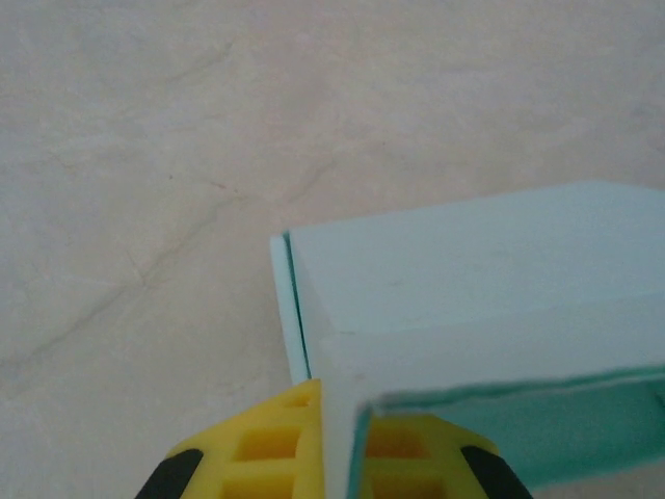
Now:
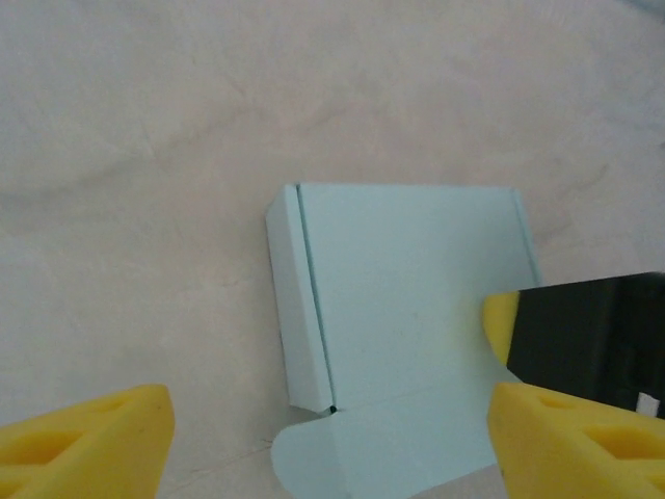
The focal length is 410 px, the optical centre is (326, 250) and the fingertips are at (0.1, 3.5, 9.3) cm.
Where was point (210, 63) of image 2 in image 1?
[186, 174]
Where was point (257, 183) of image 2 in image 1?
[251, 268]
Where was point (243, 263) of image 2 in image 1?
[249, 361]
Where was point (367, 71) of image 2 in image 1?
[352, 117]
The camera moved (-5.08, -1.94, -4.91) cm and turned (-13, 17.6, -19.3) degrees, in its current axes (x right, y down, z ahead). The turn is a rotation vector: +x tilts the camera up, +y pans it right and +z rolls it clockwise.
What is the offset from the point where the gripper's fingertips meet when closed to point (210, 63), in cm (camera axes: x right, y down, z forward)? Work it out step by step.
Same point in image 1: (186, 174)
Lens distortion: small
With the camera's turn undone = (186, 174) rotated by (13, -17.6, 19.3) degrees = (66, -30)
Shift in x = 66 − 210 = -144 px
Pixels from centre = 66 − 326 = -260 px
Depth = (focal length × move right − pixels from centre × move ahead) ÷ shift = (410 × (-5.08) − (-260) × (-4.91)) ÷ (-144) = (-2082.8 − 1276.6) ÷ (-144) = -3359.4 ÷ (-144) = 23.3 cm
Right of the camera = (x − centre x) × depth ÷ focal length = (210 − 326) × 23.3 ÷ 410 = -6.6 cm
Down from the camera = (y − centre y) × depth ÷ focal length = (63 − 250) × 23.3 ÷ 410 = -10.6 cm
Offset = (right, down, depth) − fingertips = (-6.6, -10.6, 23.3) − (0.1, 3.5, 9.3) = (-6.7, -14.1, 14.0) cm
If I closed now, would that point be between the fingertips? no
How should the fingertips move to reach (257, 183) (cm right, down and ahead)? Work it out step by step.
Same point in image 1: (251, 268)
Lens distortion: small
With the camera's turn undone = (251, 268) rotated by (13, -17.6, 19.3) degrees = (121, 119)
Shift in x = 121 − 257 = -136 px
Pixels from centre = 121 − 326 = -205 px
Depth = (focal length × move right − pixels from centre × move ahead) ÷ shift = (410 × (-5.08) − (-205) × (-4.91)) ÷ (-136) = (-2082.8 − 1006.55) ÷ (-136) = -3089.35 ÷ (-136) = 22.7 cm
Right of the camera = (x − centre x) × depth ÷ focal length = (257 − 326) × 22.7 ÷ 410 = -3.8 cm
Down from the camera = (y − centre y) × depth ÷ focal length = (183 − 250) × 22.7 ÷ 410 = -3.7 cm
Offset = (right, down, depth) − fingertips = (-3.8, -3.7, 22.7) − (0.1, 3.5, 9.3) = (-3.9, -7.2, 13.4) cm
If I closed now, would that point be between the fingertips? no
